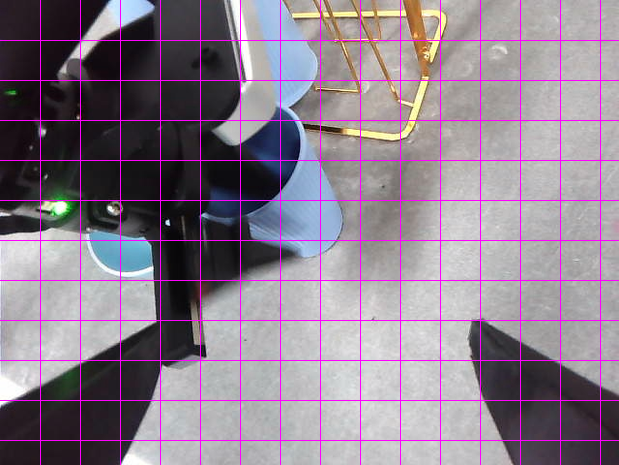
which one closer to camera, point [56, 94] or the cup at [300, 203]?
Point [56, 94]
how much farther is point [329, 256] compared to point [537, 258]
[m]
Approximately 0.057 m
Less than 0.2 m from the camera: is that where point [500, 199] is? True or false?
False
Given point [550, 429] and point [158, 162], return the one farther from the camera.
Point [158, 162]
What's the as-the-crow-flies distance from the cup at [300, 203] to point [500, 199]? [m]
Approximately 0.145 m
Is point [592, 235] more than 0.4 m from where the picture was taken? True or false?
False
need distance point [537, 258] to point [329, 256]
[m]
Approximately 0.144 m
